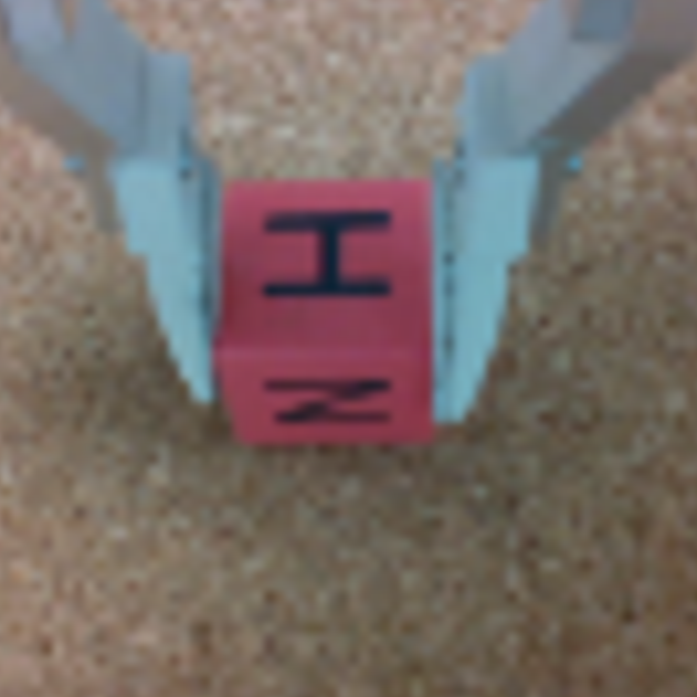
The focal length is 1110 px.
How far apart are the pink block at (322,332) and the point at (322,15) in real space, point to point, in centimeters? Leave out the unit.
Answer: 10.3
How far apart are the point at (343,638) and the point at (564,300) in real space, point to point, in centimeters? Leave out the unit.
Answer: 7.7
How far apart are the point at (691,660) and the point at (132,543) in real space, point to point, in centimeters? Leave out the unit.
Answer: 9.6
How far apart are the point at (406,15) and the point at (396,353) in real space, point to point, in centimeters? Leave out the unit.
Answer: 10.5
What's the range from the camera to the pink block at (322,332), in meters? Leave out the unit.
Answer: 0.182
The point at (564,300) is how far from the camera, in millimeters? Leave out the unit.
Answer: 215
